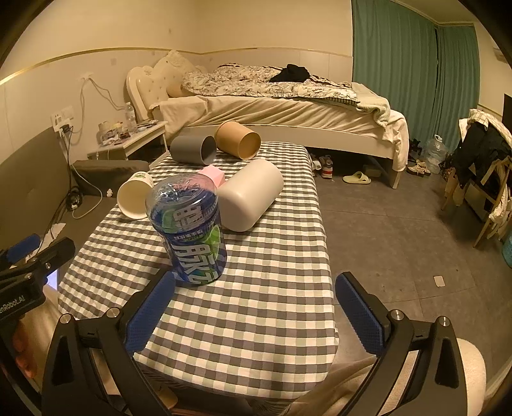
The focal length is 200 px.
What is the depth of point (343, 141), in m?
1.18
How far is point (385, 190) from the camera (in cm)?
130.3
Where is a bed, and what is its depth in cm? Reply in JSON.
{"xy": [282, 106], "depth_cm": 112.9}
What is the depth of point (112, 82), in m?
0.89
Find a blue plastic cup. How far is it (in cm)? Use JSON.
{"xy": [189, 234], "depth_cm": 16.3}
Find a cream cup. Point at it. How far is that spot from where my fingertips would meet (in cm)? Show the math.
Where the fingertips would meet: at (257, 269), depth ≈ 12.9 cm
Cream cup: at (250, 200), depth ≈ 24.6 cm
Ahead = object depth - fingertip depth = 24.6 - 12.9 = 11.7 cm
Right of the fingertips ≈ -0.8 cm
Down from the fingertips ≈ -5.5 cm
Distance = √(ahead² + right² + down²) = √(11.7² + (-0.8)² + (-5.5)²) = 13.0 cm
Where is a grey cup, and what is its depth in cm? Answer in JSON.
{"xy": [192, 149], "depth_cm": 41.3}
